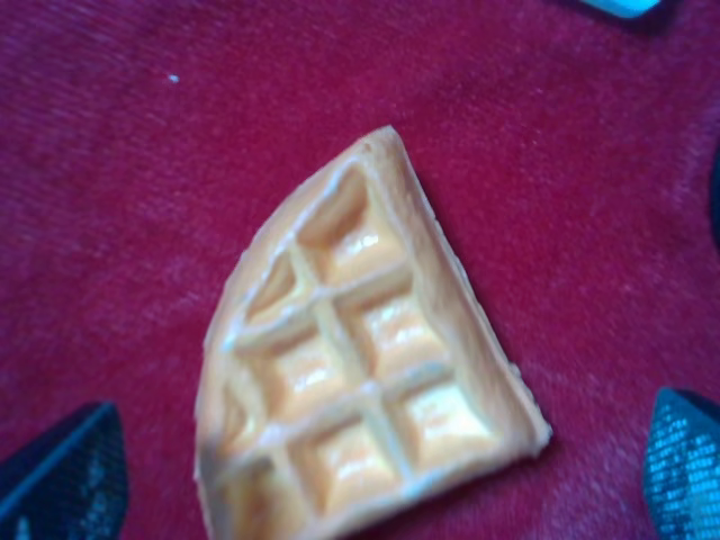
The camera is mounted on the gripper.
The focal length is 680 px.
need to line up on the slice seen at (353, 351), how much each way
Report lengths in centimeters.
Left by 0.5 cm, up by 0.0 cm.
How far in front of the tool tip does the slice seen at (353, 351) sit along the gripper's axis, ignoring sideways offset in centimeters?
3.4 cm.
